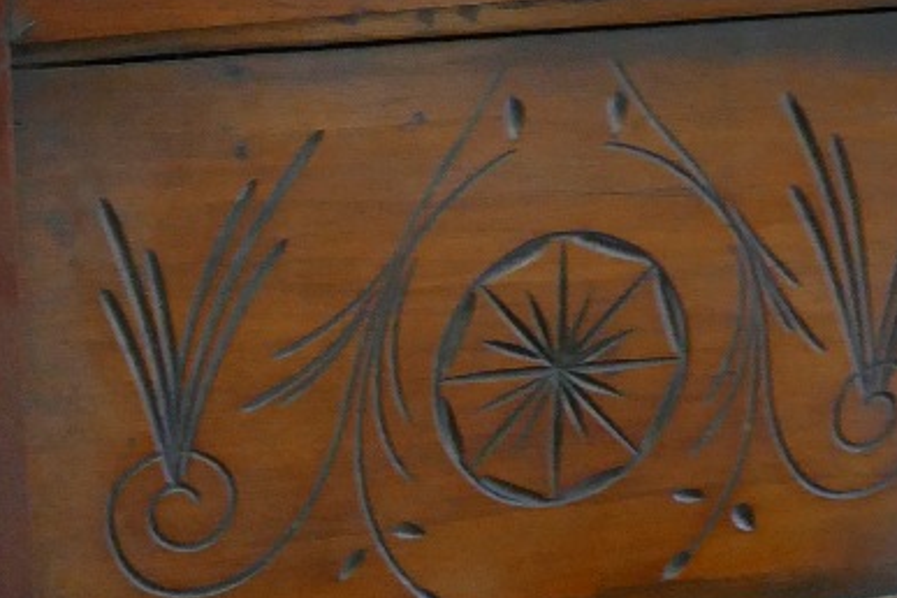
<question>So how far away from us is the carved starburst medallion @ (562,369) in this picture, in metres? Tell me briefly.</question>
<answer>That's 1.80 m.</answer>
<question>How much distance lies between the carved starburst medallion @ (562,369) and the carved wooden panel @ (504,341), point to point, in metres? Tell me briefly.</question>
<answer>Around 0.03 m.</answer>
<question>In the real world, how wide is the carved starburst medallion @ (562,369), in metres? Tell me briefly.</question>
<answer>Looks like 0.14 m.</answer>
